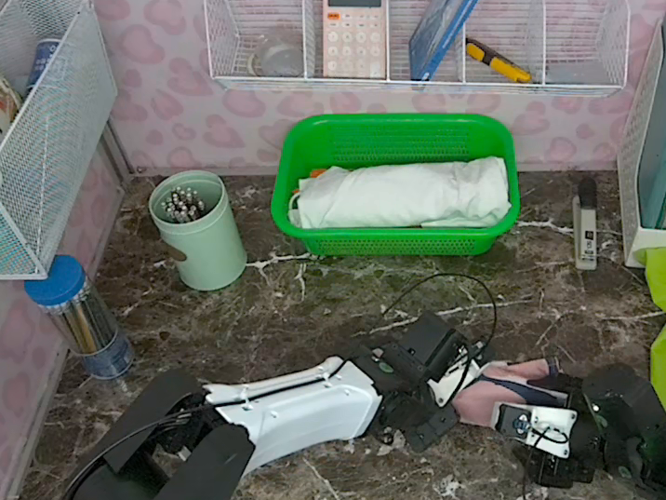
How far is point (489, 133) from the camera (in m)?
1.177
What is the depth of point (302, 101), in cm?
116.8
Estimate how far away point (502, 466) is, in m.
0.897
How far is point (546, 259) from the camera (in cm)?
110.8
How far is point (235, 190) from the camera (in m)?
1.214
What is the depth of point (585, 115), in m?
1.190
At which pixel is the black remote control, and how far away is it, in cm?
(586, 251), 107.9 cm
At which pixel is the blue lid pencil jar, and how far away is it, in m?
(66, 291), 0.834 m
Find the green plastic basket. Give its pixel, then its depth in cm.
(345, 185), 104.3 cm
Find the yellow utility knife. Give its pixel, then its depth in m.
(500, 64), 0.993 m
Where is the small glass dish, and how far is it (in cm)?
(279, 58), 95.5 cm
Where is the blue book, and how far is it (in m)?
(455, 5), 0.882 m
